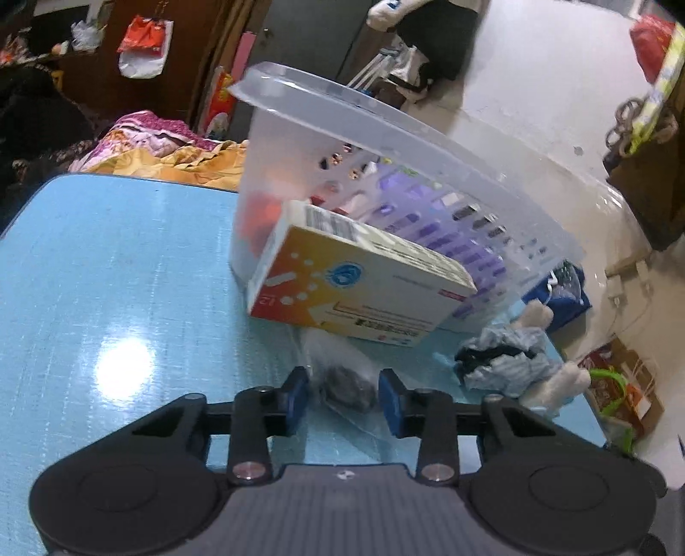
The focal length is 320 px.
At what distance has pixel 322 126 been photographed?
0.379 feet

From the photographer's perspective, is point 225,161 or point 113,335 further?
point 225,161

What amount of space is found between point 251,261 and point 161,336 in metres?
0.072

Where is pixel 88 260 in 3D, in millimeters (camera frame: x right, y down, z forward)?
(-161, -27, 153)

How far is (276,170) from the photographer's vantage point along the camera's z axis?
0.477ft

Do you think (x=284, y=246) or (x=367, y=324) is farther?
(x=367, y=324)

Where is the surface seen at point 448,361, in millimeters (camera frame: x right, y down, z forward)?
(80, 44, 232)

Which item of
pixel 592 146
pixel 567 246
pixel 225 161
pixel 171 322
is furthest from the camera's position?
pixel 225 161

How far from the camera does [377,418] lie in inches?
6.54

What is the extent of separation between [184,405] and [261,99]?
0.119 metres

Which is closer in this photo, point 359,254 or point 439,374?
point 359,254

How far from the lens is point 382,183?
5.90 inches

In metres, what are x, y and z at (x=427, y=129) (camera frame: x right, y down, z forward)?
(0.086, -0.178, 0.284)

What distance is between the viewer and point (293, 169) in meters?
0.143

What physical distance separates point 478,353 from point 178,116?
227.6 centimetres

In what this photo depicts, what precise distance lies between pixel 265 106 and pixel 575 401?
0.397m

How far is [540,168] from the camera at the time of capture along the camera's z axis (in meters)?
0.758

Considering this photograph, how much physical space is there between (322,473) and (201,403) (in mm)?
49

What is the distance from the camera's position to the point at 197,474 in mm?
55

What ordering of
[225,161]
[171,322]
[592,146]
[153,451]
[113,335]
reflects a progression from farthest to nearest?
[225,161], [592,146], [171,322], [113,335], [153,451]

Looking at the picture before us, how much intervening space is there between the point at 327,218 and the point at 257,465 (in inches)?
4.52

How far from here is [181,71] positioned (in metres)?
1.433

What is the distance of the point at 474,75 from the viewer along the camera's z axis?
94.5 cm
